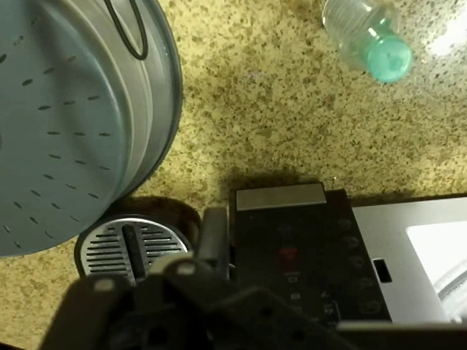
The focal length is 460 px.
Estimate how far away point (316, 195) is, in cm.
36.9
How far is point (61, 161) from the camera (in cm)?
28.7
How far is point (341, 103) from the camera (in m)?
0.37
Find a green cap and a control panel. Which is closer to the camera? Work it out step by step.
Green cap: pixel (390, 59), depth ≈ 23.2 cm
Control panel: pixel (298, 243), depth ≈ 32.6 cm
Depths: 23.2 < 32.6
Closer to the camera: green cap
